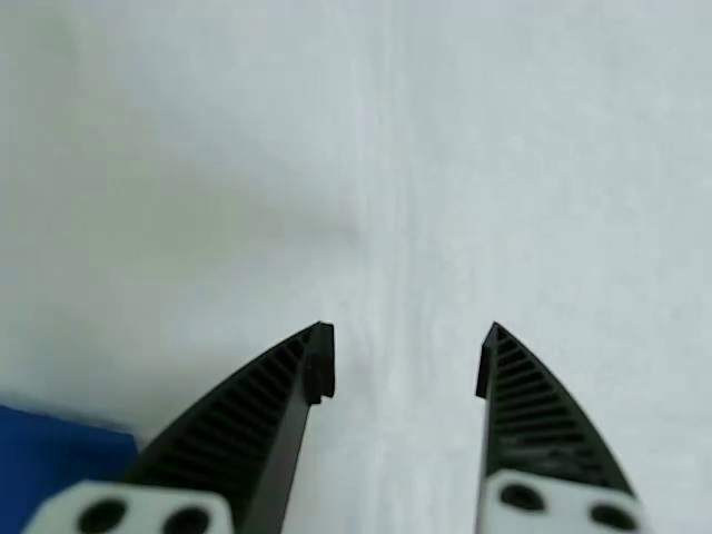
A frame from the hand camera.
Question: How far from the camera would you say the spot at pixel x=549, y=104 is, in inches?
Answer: It's about 6.3 inches away.

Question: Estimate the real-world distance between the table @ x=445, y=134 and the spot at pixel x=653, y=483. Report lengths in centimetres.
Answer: Looks like 14.4 centimetres.

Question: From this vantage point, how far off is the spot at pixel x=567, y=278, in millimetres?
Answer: 170 millimetres from the camera.

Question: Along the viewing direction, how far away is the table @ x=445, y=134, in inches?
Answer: Approximately 6.6 inches.

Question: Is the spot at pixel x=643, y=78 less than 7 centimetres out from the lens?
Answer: no

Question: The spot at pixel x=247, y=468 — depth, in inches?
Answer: I'd say 3.4 inches.

